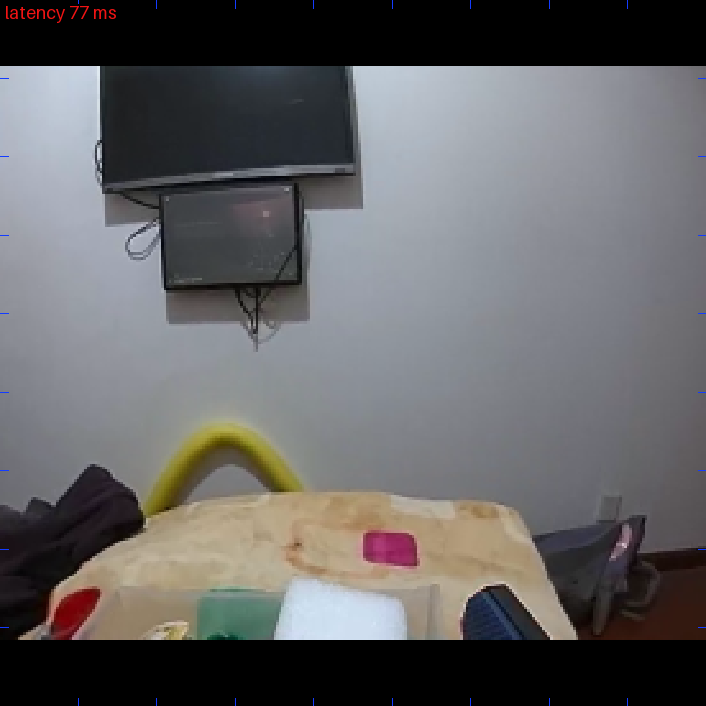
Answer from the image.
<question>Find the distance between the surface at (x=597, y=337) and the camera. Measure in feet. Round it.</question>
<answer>~5ft.</answer>
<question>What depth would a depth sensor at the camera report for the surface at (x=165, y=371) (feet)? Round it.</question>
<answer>~5ft.</answer>
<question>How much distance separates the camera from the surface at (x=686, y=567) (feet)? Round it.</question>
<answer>~6ft.</answer>
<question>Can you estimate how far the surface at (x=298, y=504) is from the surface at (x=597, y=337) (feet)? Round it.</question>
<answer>~4ft.</answer>
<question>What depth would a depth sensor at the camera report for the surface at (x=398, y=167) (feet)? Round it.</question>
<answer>~5ft.</answer>
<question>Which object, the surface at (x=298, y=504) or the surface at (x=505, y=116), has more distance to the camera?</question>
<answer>The surface at (x=505, y=116).</answer>
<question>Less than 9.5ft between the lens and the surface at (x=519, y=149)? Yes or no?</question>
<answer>Yes.</answer>
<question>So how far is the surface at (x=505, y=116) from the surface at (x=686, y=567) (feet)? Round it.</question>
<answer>~5ft.</answer>
